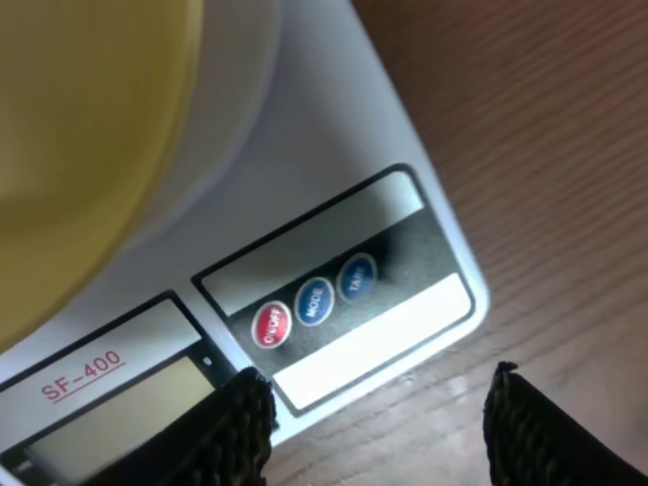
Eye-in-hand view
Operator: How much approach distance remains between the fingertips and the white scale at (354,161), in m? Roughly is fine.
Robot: approx. 0.05 metres
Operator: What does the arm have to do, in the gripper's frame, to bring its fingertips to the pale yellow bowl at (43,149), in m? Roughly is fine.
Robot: left by 0.07 metres, up by 0.05 metres, forward by 0.02 metres
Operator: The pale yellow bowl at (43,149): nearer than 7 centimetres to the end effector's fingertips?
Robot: no
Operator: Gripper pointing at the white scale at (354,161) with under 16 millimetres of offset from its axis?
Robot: no
